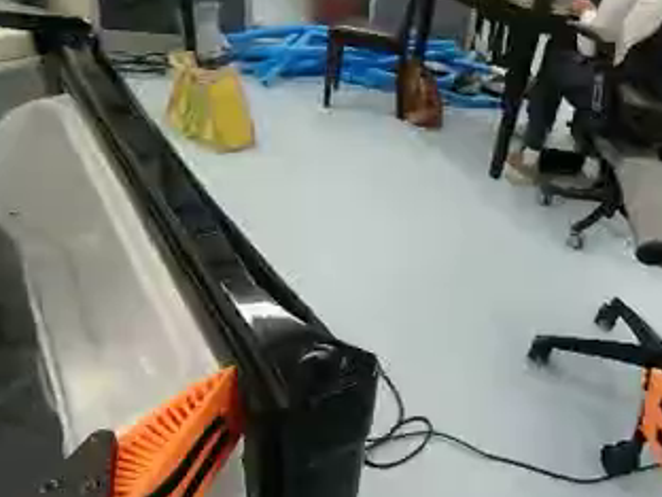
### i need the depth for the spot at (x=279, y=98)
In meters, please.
About 3.200 meters.

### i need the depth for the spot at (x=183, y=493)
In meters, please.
About 0.149 meters.

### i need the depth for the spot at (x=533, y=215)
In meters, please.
About 2.159 meters.

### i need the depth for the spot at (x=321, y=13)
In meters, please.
About 3.836 meters.

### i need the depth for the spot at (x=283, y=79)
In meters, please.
About 3.537 meters.

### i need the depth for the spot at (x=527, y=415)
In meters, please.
About 1.168 meters.

